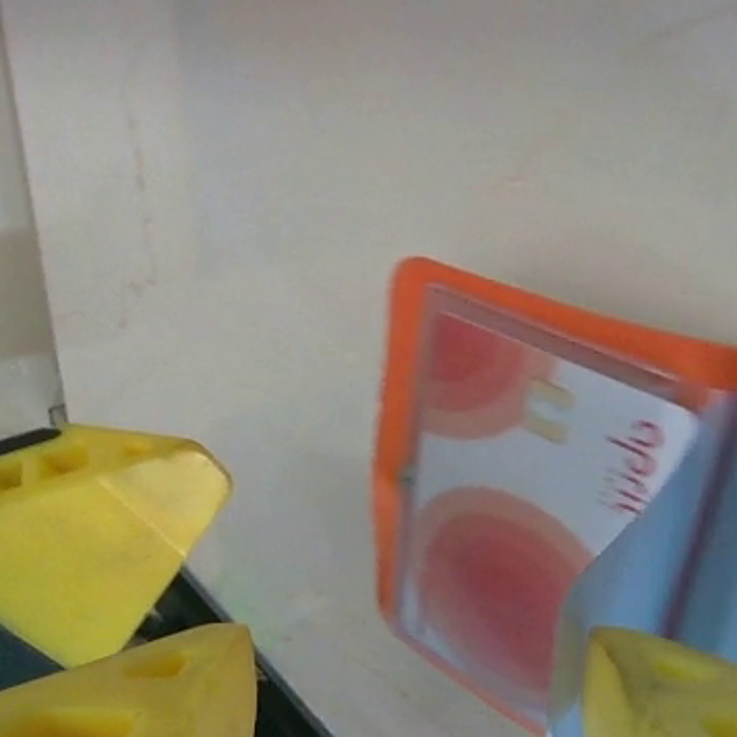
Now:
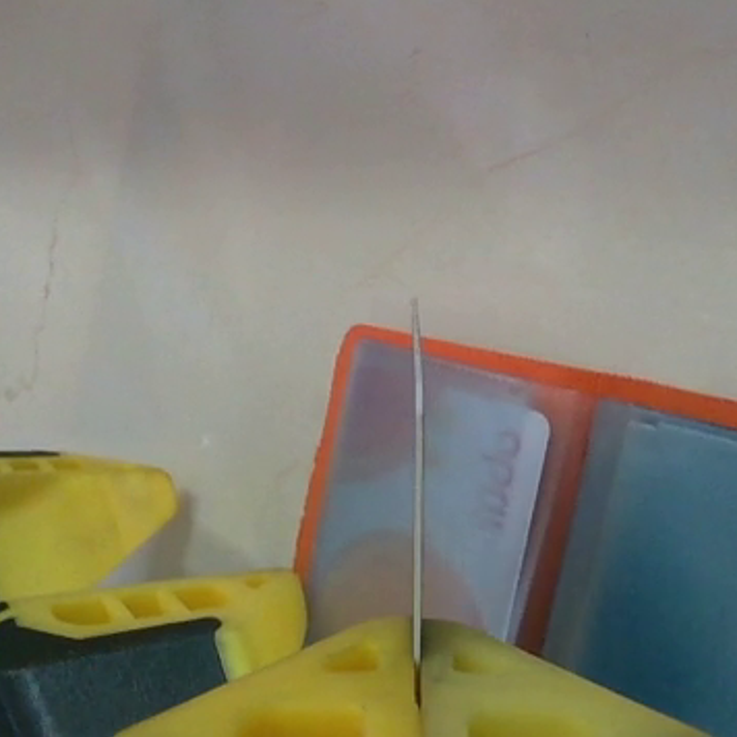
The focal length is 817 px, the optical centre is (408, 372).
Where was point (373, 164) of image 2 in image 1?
[488, 30]
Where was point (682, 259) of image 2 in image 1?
out of view
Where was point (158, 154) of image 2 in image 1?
[217, 17]
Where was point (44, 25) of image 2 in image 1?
out of view
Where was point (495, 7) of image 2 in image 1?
out of view
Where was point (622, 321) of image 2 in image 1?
out of view
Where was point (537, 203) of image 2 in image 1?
[728, 86]
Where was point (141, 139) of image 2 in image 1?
out of view
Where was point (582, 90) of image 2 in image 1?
out of view
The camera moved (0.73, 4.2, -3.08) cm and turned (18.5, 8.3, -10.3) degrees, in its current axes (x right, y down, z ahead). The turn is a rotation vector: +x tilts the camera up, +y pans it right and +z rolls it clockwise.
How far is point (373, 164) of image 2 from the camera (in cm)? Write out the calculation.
In image 1: (488, 30)
Lens distortion: small
With the camera's turn undone = (488, 30) rotated by (-18.5, -8.3, 10.3) degrees = (400, 320)
Disparity in y = 320 − 164 = 156 px
Pixels from centre = 320 − 372 = -52 px
Depth = (focal length × move down − pixels from centre × move ahead) ÷ disparity = (817 × 4.2 − (-52) × (-3.08)) ÷ 156 = (3431.4 − 160.16) ÷ 156 = 3271.24 ÷ 156 = 21.0 cm
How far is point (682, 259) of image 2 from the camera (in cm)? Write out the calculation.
In image 1: out of view, so can't triangulate
Depth ≈ 14.6 cm
